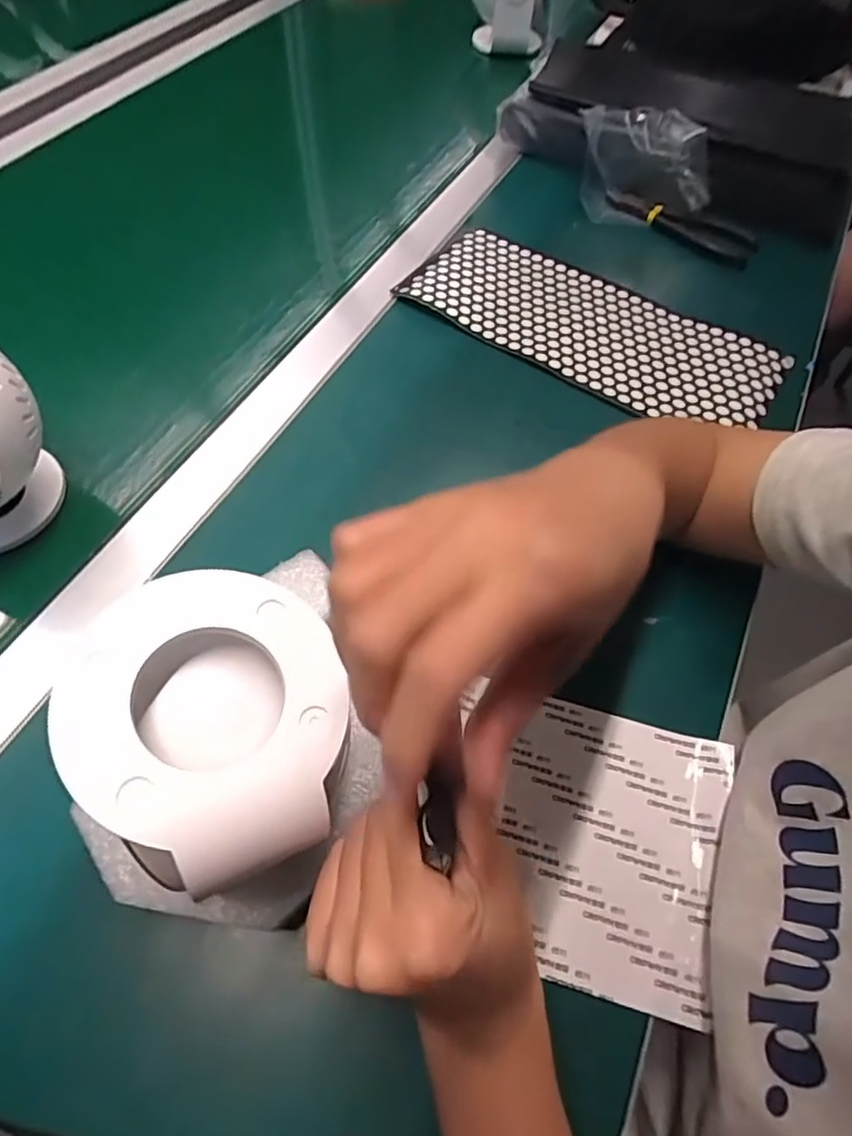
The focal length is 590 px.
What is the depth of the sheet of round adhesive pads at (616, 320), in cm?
50.9
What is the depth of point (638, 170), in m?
0.558
